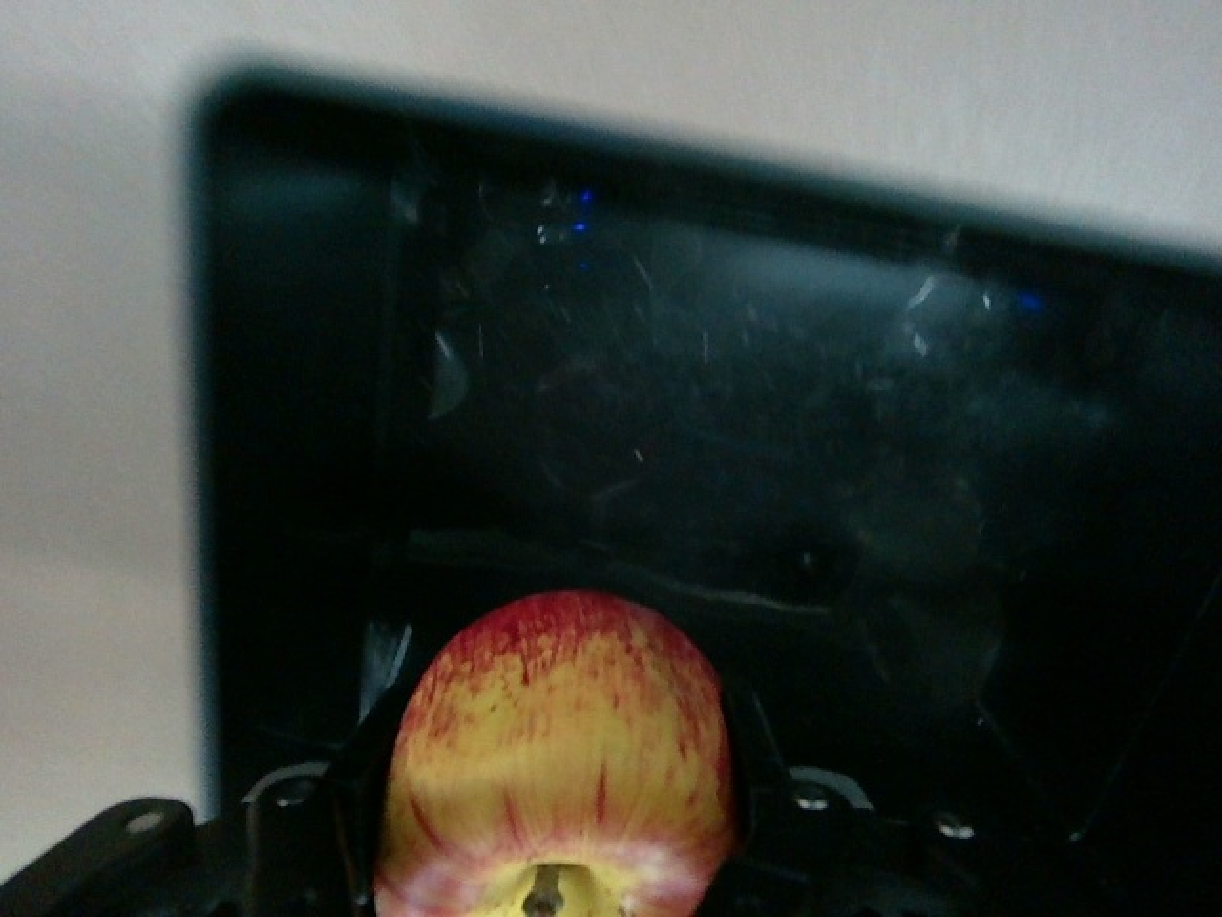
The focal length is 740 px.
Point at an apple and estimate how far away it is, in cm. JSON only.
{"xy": [562, 788], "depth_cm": 11.9}
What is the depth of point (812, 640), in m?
0.269
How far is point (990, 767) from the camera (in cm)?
29.0
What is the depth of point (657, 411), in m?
0.237
